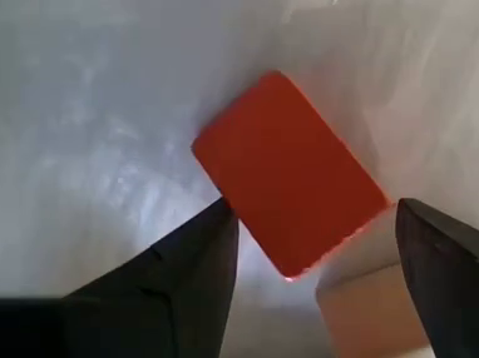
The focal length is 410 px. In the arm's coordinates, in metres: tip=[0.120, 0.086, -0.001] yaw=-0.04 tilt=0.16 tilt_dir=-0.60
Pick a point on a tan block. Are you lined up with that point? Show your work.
Tan block: pixel (374, 322)
Spot straight below the gripper: (317, 220)
Gap right in the image ≈ 0.019 m
Gap up in the image ≈ -0.037 m
Image right, in the arm's axes = (cos(yaw), sin(yaw)) = (cos(-0.04), sin(-0.04)) = (0.999, -0.040)
Image up, in the arm's axes = (-sin(yaw), cos(yaw)) = (0.040, 0.999)
Move = gap right * image right + gap up * image up = 0.019 * (0.999, -0.040) + (-0.037) * (0.040, 0.999) = (0.018, -0.038) m
Goal = tip + move = (0.120, 0.086) + (0.018, -0.038) = (0.138, 0.048) m
Length of the move = sqrt(0.018^2 + (-0.038)^2) = 0.042 m
Lined up (within 0.02 m)? 0.042 >= 0.02, so no
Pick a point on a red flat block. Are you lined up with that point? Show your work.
Red flat block: pixel (290, 173)
Spot straight below the gripper: (317, 220)
Gap right in the image ≈ -0.009 m
Gap up in the image ≈ 0.020 m
Image right, in the arm's axes = (cos(yaw), sin(yaw)) = (cos(-0.04), sin(-0.04)) = (0.999, -0.040)
Image up, in the arm's axes = (-sin(yaw), cos(yaw)) = (0.040, 0.999)
Move = gap right * image right + gap up * image up = -0.009 * (0.999, -0.040) + 0.020 * (0.040, 0.999) = (-0.008, 0.020) m
Goal = tip + move = (0.120, 0.086) + (-0.008, 0.020) = (0.112, 0.106) m
Length of the move = sqrt((-0.008)^2 + 0.020^2) = 0.022 m
Lined up (within 0.02 m)? 0.022 >= 0.02, so no
